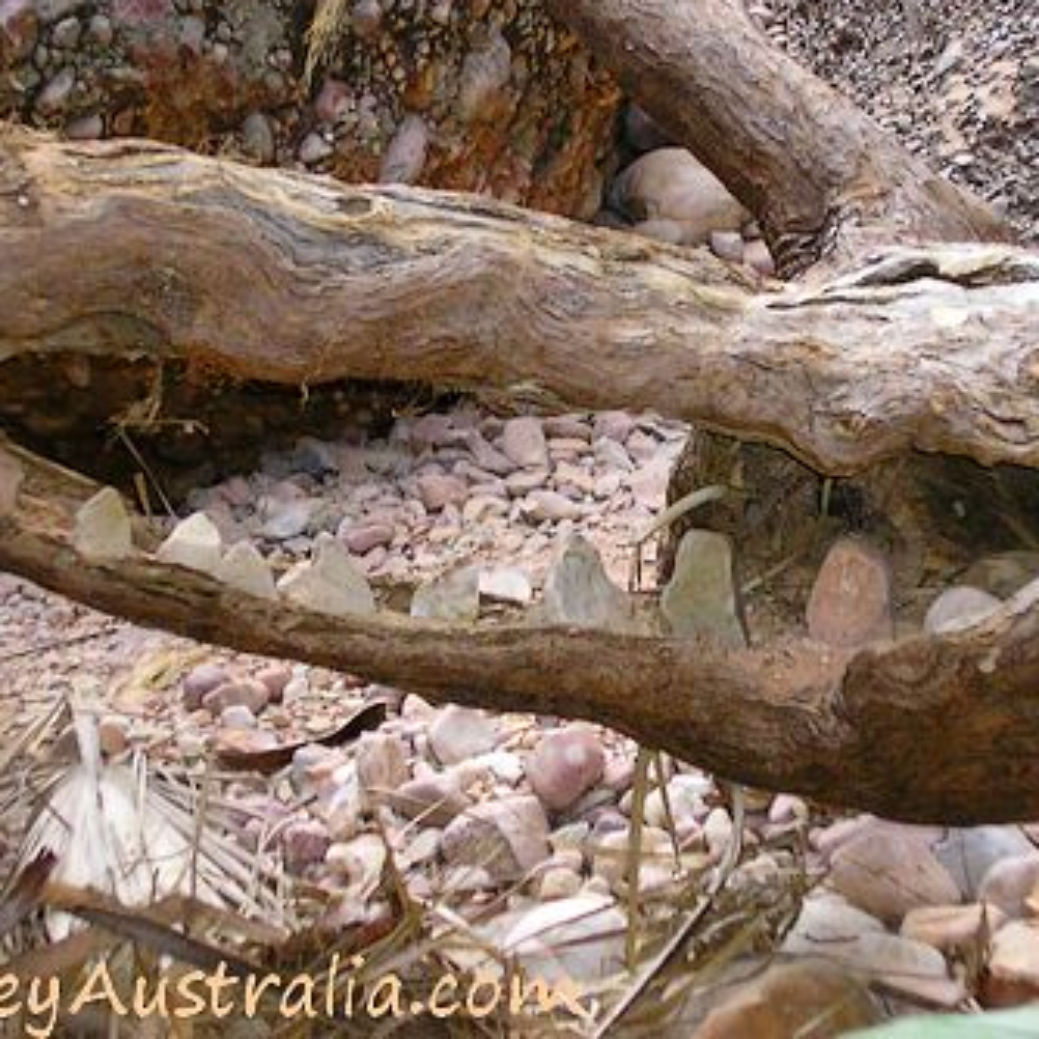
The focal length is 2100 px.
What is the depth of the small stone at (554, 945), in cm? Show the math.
Endpoints: (499, 939), (624, 939)
Real size ≈ 9.8 cm
Size in the image = 624 - 499 = 125 px
Depth = focal length · real size / size in the image = 2100 · 9.8 / 125 = 164.6 cm
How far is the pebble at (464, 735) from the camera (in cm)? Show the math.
Endpoints: (426, 735), (502, 735)
Real size ≈ 7.0 cm
Size in the image = 502 - 426 = 76 px
Depth = focal length · real size / size in the image = 2100 · 7.0 / 76 = 193.4 cm
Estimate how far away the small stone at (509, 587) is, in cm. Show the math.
Endpoints: (478, 585), (532, 585)
Real size ≈ 4.2 cm
Size in the image = 532 - 478 = 54 px
Depth = focal length · real size / size in the image = 2100 · 4.2 / 54 = 163.3 cm
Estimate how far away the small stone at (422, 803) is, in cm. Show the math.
Endpoints: (385, 800), (467, 800)
Real size ≈ 7.3 cm
Size in the image = 467 - 385 = 82 px
Depth = focal length · real size / size in the image = 2100 · 7.3 / 82 = 187.0 cm
